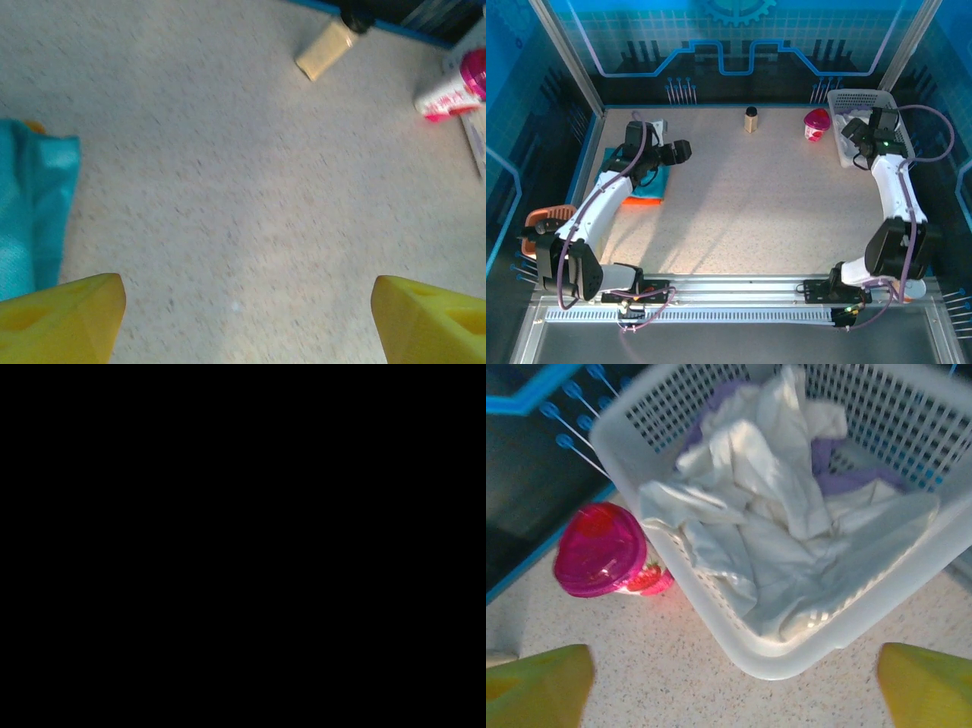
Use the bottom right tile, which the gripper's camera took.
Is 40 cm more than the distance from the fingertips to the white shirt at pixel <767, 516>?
yes

